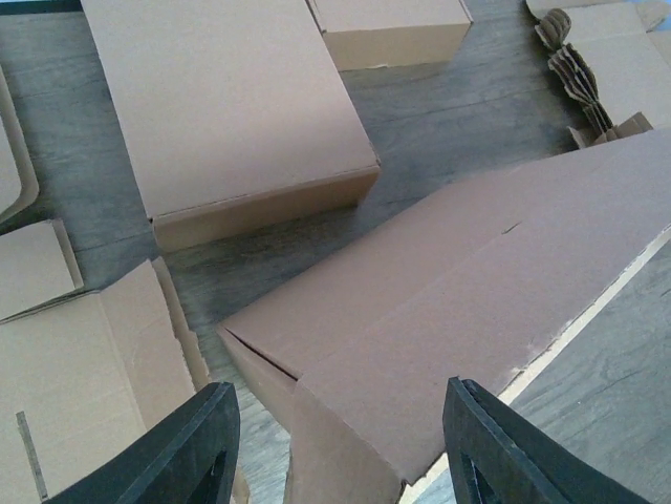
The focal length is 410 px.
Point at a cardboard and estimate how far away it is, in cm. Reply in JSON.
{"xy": [245, 137], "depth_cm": 31.2}
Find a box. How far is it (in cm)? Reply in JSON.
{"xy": [476, 282], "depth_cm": 17.6}
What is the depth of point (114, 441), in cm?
27.4
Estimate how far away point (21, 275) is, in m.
0.28
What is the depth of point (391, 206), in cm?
40.2
